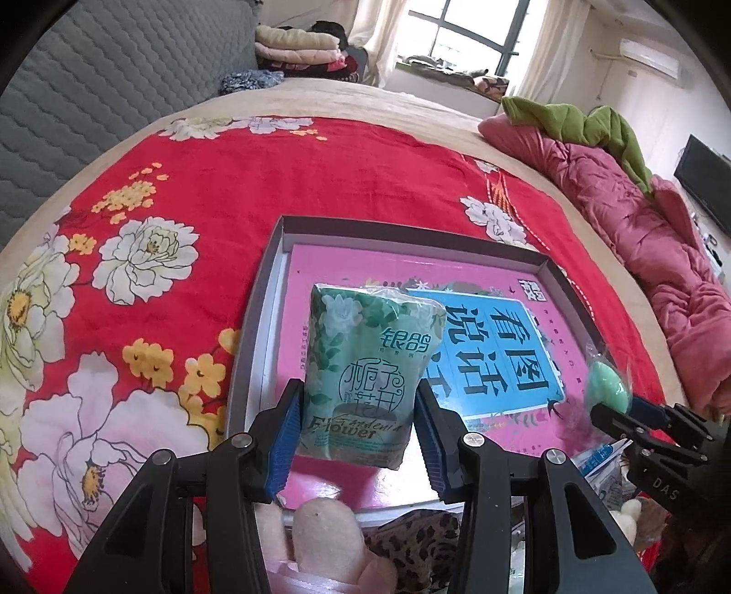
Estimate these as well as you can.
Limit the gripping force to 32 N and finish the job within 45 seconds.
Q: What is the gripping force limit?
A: The gripping force limit is 32 N.
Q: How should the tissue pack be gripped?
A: Hold it gently by its sides so the soft pack isn't crushed and the wrapper doesn't tear.
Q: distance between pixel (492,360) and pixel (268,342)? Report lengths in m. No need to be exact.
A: 0.16 meters
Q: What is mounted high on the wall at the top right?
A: It is a white air conditioner unit.
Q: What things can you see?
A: In view are a tissue pack, black gripper jaws, a shallow box with a pink and blue printed panel, a red floral bed cover, a pink quilt, a green cloth, folded fabrics, curtains, a window and an air conditioner.
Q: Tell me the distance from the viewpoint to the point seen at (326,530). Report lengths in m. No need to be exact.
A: 0.07 meters
